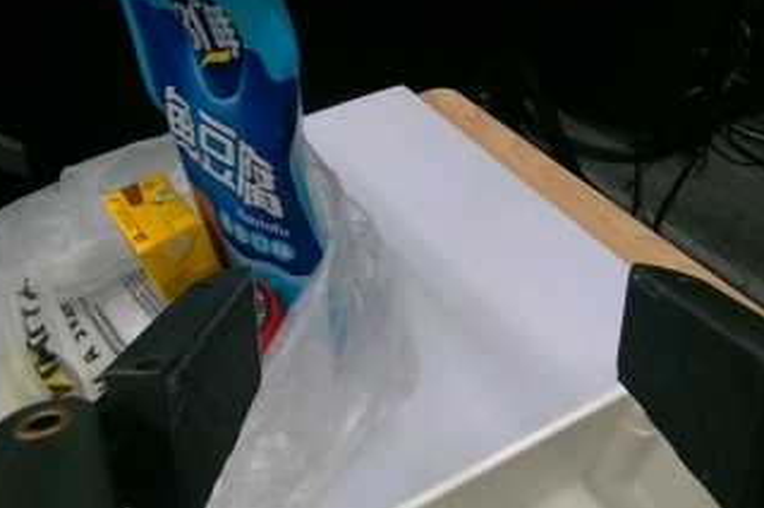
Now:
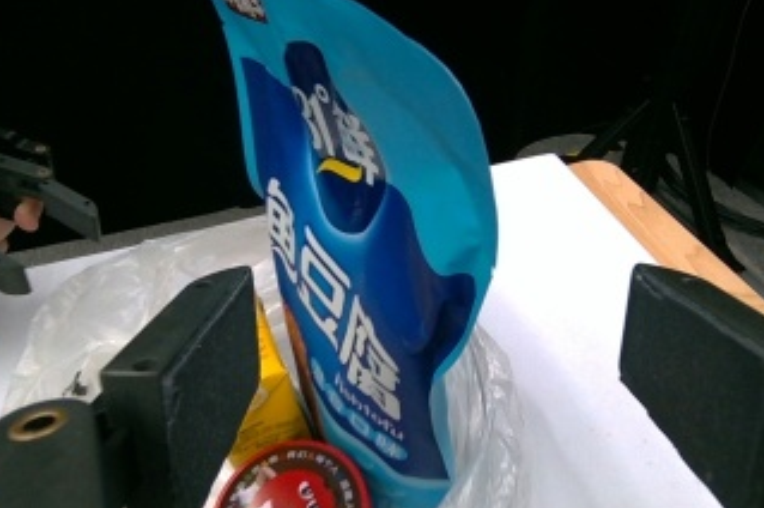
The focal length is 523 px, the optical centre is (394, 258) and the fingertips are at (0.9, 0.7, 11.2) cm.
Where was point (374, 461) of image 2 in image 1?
[276, 275]
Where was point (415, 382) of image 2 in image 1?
[283, 171]
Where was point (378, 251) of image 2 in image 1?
[247, 97]
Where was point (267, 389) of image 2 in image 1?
[189, 237]
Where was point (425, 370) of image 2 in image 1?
[285, 156]
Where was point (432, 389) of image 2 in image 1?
[294, 170]
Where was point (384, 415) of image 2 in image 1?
[273, 219]
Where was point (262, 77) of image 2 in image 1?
[148, 9]
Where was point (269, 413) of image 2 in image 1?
[193, 262]
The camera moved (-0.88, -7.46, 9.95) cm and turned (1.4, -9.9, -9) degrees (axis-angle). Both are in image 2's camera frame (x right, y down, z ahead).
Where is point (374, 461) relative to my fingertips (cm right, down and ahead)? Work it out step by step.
In image 1: (276, 275)
Lens distortion: small
With the camera's turn undone = (276, 275) rotated by (-1.4, 9.9, 9) degrees = (366, 276)
Parallax in y = 276 − 461 = -185 px
Pixels from centre = 276 − 258 = 18 px
Depth = (focal length × move down − pixels from centre × move ahead) / parallax = (523 × (-7.46) − 18 × 9.95) / (-185) = (-3901.58 − 179.1) / (-185) = -4080.68 / (-185) = 22.1 cm
Right of the camera = (x − centre x) × depth / focal length = (374 − 394) × 22.1 / 523 = -0.8 cm
Down from the camera = (y − centre y) × depth / focal length = (461 − 258) × 22.1 / 523 = 8.6 cm
Offset = (right, down, depth) − fingertips = (-0.8, 8.6, 22.1) − (0.9, 0.7, 11.2) = (-1.7, 7.9, 10.9) cm
Between the fingers? no
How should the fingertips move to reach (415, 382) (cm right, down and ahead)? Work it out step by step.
In image 1: (283, 171)
Lens distortion: small
With the camera's turn undone = (283, 171) rotated by (-1.4, 9.9, 9) degrees = (388, 177)
Parallax in y = 177 − 382 = -205 px
Pixels from centre = 177 − 258 = -81 px
Depth = (focal length × move down − pixels from centre × move ahead) / parallax = (523 × (-7.46) − (-81) × 9.95) / (-205) = (-3901.58 − (-805.95)) / (-205) = -3095.63 / (-205) = 15.1 cm
Right of the camera = (x − centre x) × depth / focal length = (415 − 394) × 15.1 / 523 = 0.6 cm
Down from the camera = (y − centre y) × depth / focal length = (382 − 258) × 15.1 / 523 = 3.6 cm
Offset = (right, down, depth) − fingertips = (0.6, 3.6, 15.1) − (0.9, 0.7, 11.2) = (-0.3, 2.9, 3.9) cm
Between the fingers? no
